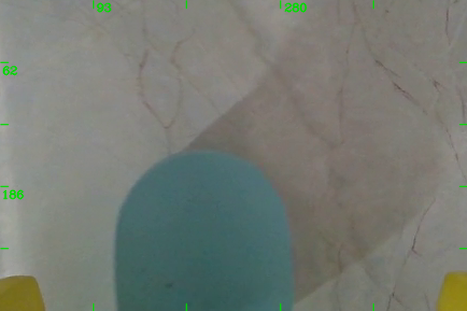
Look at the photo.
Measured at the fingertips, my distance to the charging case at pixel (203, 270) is 1.0 cm.
